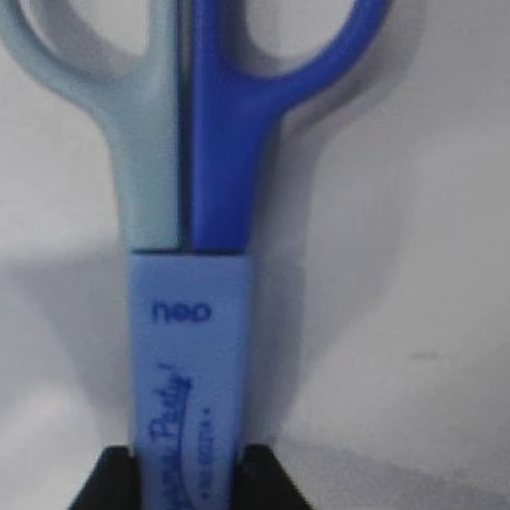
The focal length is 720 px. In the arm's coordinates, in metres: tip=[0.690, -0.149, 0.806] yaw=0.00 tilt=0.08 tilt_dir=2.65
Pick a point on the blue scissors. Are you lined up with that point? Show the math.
Blue scissors: pixel (191, 269)
Spot straight below the gripper: (182, 468)
Error right in the picture ≈ 0.002 m
Error up in the picture ≈ 0.037 m
Picture right, in the arm's axes = (cos(yaw), sin(yaw)) = (cos(0.00), sin(0.00)) = (1.000, 0.000)
Picture up, in the arm's axes = (-sin(yaw), cos(yaw)) = (0.000, 1.000)
Move = error right × picture right + error up × picture up = 0.002 × (1.000, 0.000) + 0.037 × (0.000, 1.000) = (0.002, 0.037) m
Goal = tip + move = (0.690, -0.149) + (0.002, 0.037) = (0.692, -0.112) m
Length of the move = √(0.002² + 0.037²) = 0.037 m
Lined up (within 0.02 m)? 0.037 ≥ 0.02, so no
